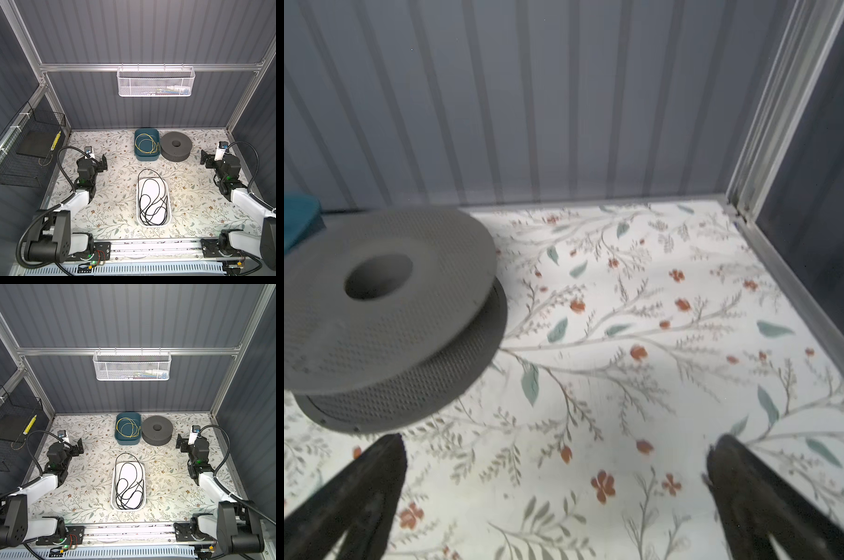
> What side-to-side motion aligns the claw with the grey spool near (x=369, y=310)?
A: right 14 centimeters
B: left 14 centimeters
B
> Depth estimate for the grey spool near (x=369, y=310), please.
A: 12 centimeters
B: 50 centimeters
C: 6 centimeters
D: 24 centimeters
D
